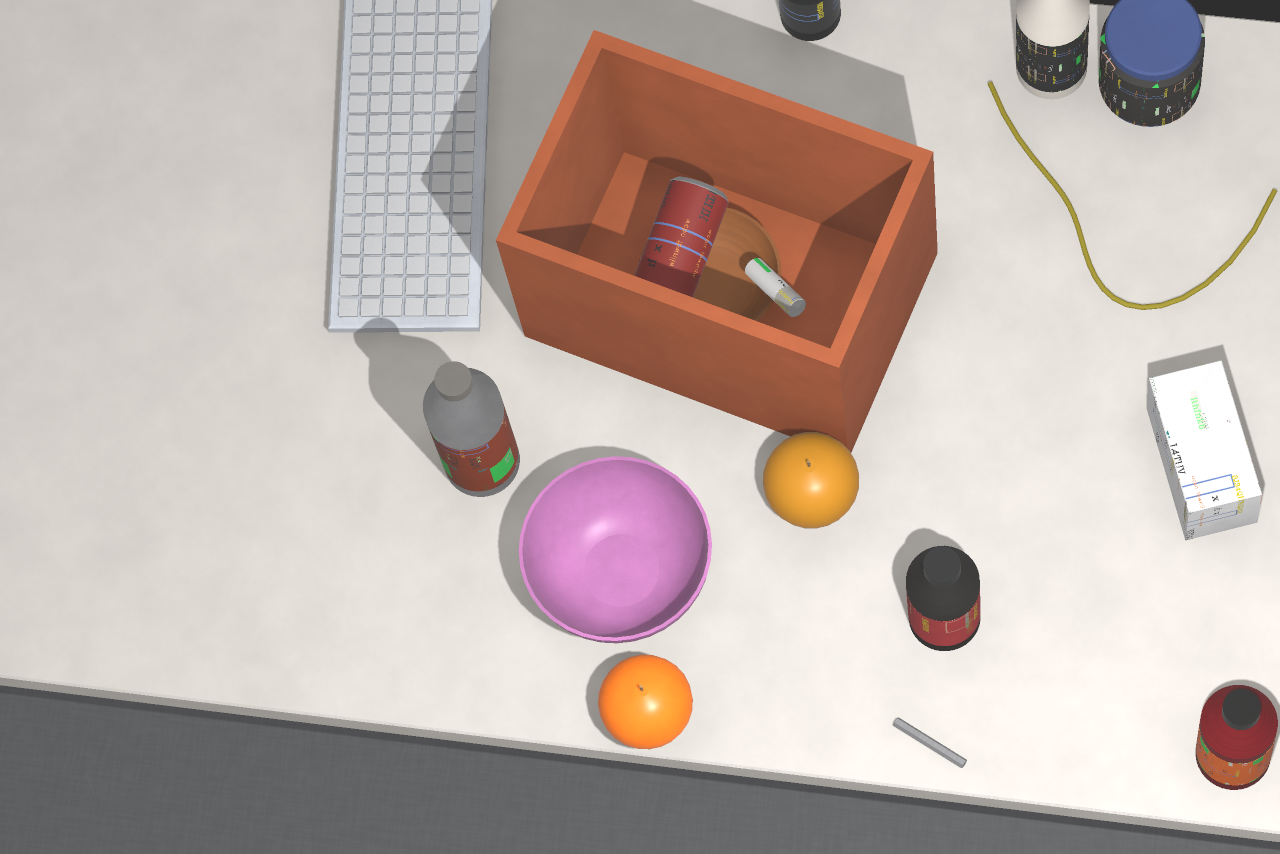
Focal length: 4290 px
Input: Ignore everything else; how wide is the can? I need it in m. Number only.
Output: 0.05
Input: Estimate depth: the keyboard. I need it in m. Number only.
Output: 3.72
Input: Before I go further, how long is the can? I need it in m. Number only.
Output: 0.09
